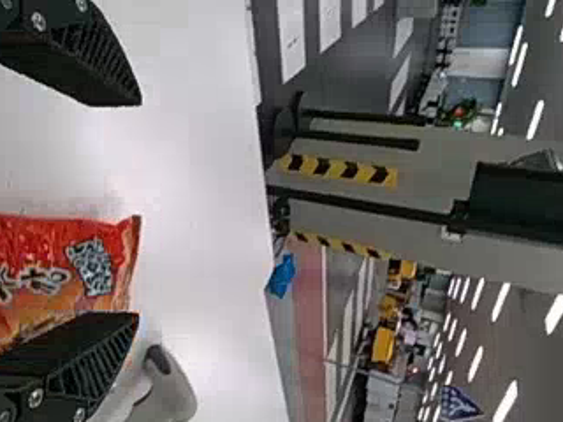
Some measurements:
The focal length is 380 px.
> At what distance from the camera does the spot at pixel 461,48 appear? Use a full sentence.
From the lens, the spot at pixel 461,48 is about 1352 cm away.
> For this image, determine the depth of the spot at pixel 350,278. Use a full sentence.
Along the camera's viewing axis, the spot at pixel 350,278 is 591 cm out.
> Estimate the real-world distance between the spot at pixel 141,111 and the spot at pixel 287,115. Use a full sentence.
The vector from the spot at pixel 141,111 to the spot at pixel 287,115 has a length of 224 cm.
> am i right that the spot at pixel 252,197 is further from camera than the spot at pixel 384,16
Reply YES or NO.
NO.
> Is the spot at pixel 287,115 more remote from the camera than the spot at pixel 141,111? Reply YES or NO.
YES.
> Are the camera and the spot at pixel 243,327 more than 200 cm apart? Reply YES or NO.
NO.
> What distance separates the spot at pixel 252,197 from the spot at pixel 243,327? Use a full sentence.
The spot at pixel 252,197 and the spot at pixel 243,327 are 26 cm apart.
> Give me the direct distance from the spot at pixel 461,48 to the spot at pixel 384,16. Use a full sentence.
As the crow flies, the spot at pixel 461,48 to the spot at pixel 384,16 is 1052 cm.
